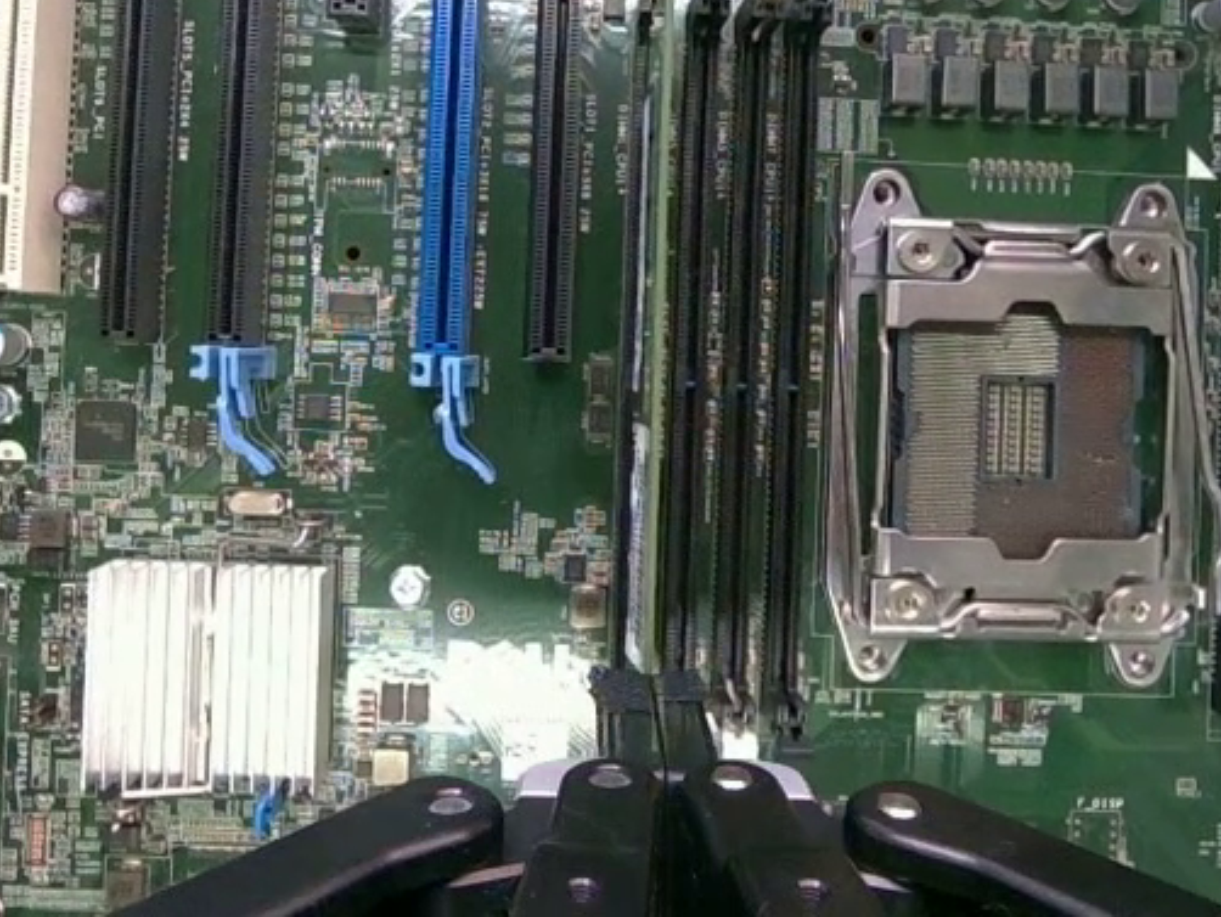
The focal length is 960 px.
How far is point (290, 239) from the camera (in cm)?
19.2
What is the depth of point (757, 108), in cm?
19.3
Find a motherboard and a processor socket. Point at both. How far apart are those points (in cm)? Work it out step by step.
Motherboard: at (521, 224), depth ~ 19.3 cm
Processor socket: at (1020, 431), depth ~ 19.4 cm
Offset across the image ~ 10.9 cm
Depth offset = 19.4 - 19.3 = 0.1 cm
Distance = sqrt(offset across the image**2 + depth offset**2) = sqrt(10.9**2 + 0.1**2) = 10.9 cm
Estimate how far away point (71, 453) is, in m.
0.189
